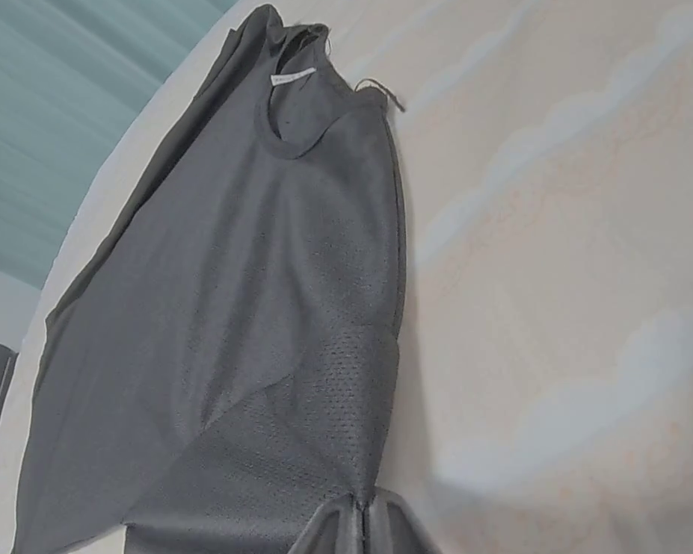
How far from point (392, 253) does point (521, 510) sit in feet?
0.294

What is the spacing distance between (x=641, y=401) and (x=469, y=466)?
0.046 m

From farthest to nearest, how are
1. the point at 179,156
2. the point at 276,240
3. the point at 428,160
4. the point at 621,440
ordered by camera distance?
the point at 179,156
the point at 276,240
the point at 428,160
the point at 621,440

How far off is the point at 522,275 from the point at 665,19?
12.1 cm

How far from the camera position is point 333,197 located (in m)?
0.170

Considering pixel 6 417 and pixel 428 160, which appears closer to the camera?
pixel 428 160

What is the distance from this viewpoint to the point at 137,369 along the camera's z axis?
0.236 m

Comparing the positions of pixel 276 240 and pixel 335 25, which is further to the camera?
pixel 335 25

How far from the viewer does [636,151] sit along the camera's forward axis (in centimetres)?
9.7

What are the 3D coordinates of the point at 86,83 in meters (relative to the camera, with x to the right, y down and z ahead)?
(-1.117, -0.843, 1.383)

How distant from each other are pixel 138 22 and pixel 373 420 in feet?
5.796

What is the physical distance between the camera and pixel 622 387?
77mm

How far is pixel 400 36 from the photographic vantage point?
21.9 cm

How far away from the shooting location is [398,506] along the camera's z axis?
76mm

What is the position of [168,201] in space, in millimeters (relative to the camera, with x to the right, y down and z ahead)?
(-168, -72, 345)

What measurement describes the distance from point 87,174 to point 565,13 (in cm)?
213.7

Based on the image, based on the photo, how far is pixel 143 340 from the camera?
0.249 meters

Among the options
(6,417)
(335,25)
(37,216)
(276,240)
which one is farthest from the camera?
(37,216)

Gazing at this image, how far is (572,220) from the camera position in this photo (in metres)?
0.103

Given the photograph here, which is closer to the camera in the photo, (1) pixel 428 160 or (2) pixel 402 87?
(1) pixel 428 160

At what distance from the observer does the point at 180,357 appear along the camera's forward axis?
7.88 inches

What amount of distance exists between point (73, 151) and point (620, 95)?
2122 mm

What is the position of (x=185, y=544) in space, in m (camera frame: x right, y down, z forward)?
(-0.069, 0.113, 0.136)
